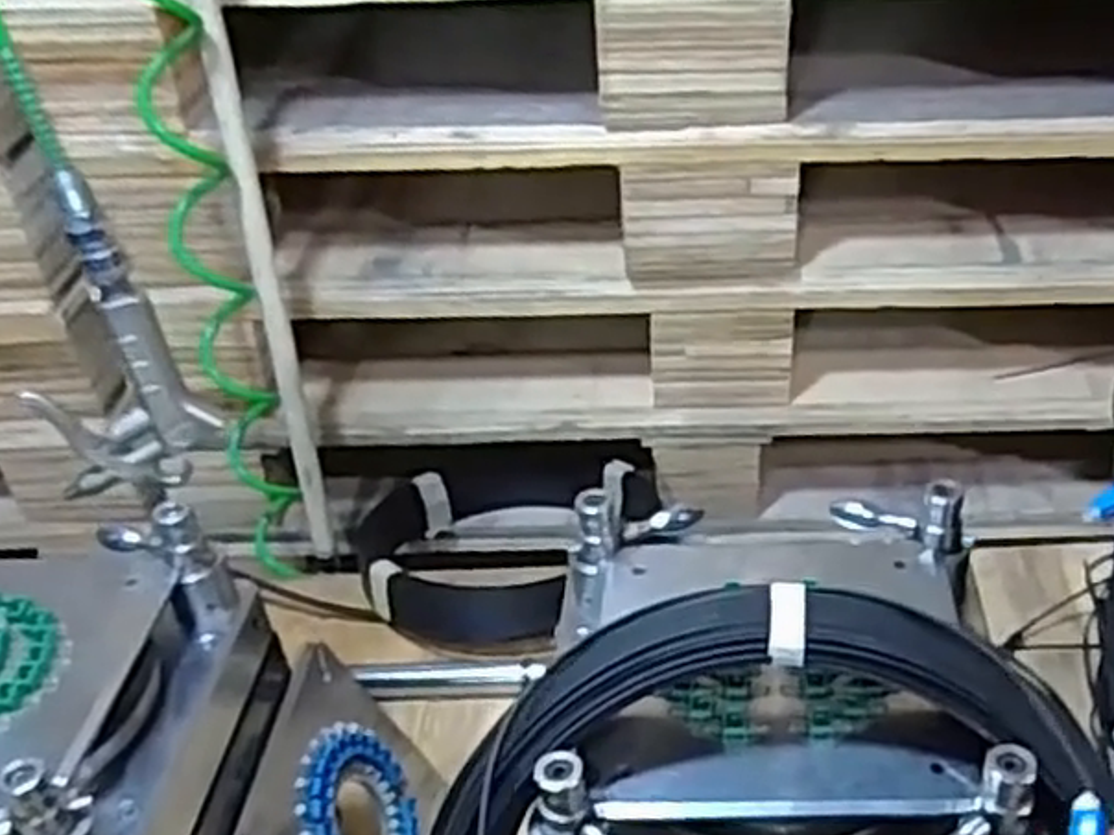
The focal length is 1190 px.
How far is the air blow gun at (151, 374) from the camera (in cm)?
63.4
